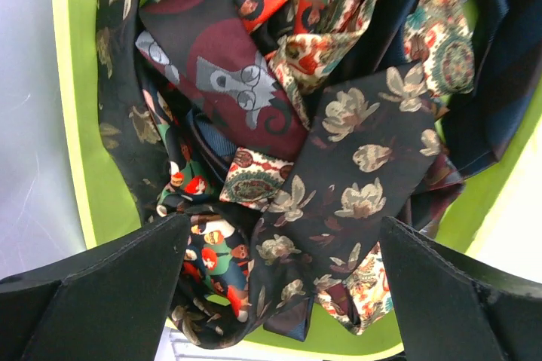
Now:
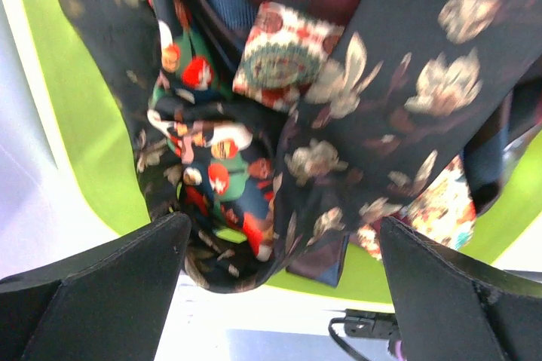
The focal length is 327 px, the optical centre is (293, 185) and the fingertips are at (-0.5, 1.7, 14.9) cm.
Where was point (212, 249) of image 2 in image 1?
[203, 312]
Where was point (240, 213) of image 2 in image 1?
[225, 285]
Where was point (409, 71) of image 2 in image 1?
[334, 194]
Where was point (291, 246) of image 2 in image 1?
[263, 310]
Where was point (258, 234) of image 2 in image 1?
[238, 301]
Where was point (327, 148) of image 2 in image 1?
[286, 240]
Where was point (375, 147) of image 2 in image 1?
[318, 240]
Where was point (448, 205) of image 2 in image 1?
[377, 277]
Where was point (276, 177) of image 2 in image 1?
[250, 259]
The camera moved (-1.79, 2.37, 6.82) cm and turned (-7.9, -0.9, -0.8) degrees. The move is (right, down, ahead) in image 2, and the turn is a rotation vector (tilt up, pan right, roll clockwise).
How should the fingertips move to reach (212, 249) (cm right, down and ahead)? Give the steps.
Match in image 1: (203, 312)
Lens distortion: small, but there's too little parallax to triangulate reliably
Depth ≈ 19.6 cm
Right of the camera = (x - centre x) * depth / focal length = (212 - 293) * 19.6 / 327 = -4.9 cm
Down from the camera = (y - centre y) * depth / focal length = (249 - 185) * 19.6 / 327 = 3.8 cm
From the fingertips = (right, down, depth) - fingertips = (-4.9, 3.8, 19.6) - (-0.5, 1.7, 14.9) = (-4.4, 2.1, 4.7) cm
Between the fingers? no
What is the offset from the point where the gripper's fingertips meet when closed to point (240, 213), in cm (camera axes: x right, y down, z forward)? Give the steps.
Match in image 1: (225, 285)
Lens distortion: small
With the camera's turn undone = (225, 285) rotated by (7.9, 0.9, 0.8) degrees = (231, 236)
Parallax in y = 236 - 213 = 23 px
Pixels from centre = 236 - 185 = 51 px
Depth = (focal length * move down - pixels from centre * move ahead) / parallax = (327 * 2.37 - 51 * 6.82) / 23 = (774.99 - 347.82) / 23 = 427.17 / 23 = 18.6 cm
Right of the camera = (x - centre x) * depth / focal length = (240 - 293) * 18.6 / 327 = -3.0 cm
Down from the camera = (y - centre y) * depth / focal length = (213 - 185) * 18.6 / 327 = 1.6 cm
From the fingertips = (right, down, depth) - fingertips = (-3.0, 1.6, 18.6) - (-0.5, 1.7, 14.9) = (-2.5, -0.1, 3.7) cm
Between the fingers? no
